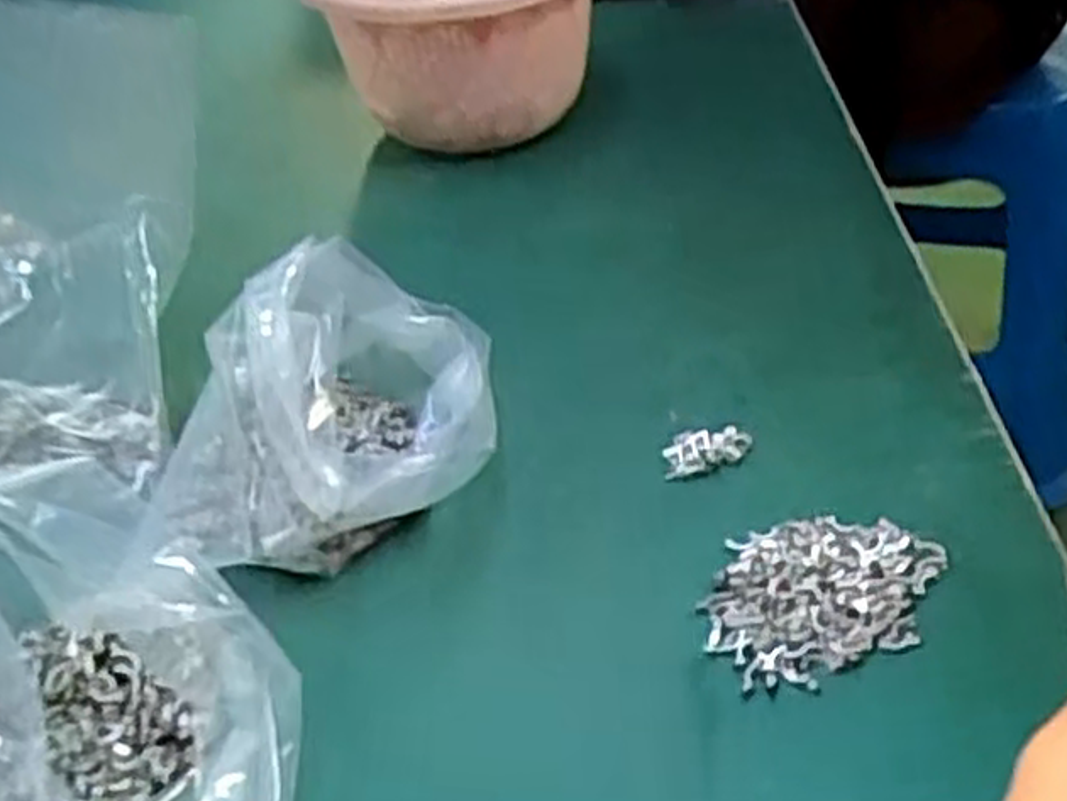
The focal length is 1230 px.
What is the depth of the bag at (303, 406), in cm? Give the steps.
Edge pixels: (176, 445), (496, 445)
Actual span ~ 10.4 cm
Apparent span = 496 - 176 = 320 px
Distance from the camera = focal length * actual span / apparent span = 1230 * 10.4 / 320 = 40.0 cm
